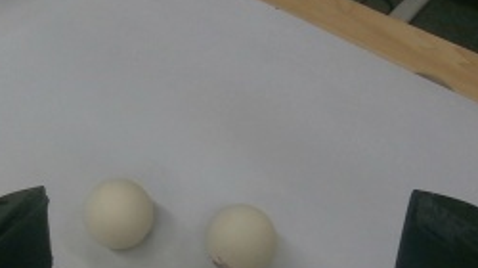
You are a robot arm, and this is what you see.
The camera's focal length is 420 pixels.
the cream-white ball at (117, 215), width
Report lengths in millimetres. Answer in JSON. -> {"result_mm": 38}
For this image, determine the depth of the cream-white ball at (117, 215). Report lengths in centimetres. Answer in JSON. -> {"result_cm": 22.1}
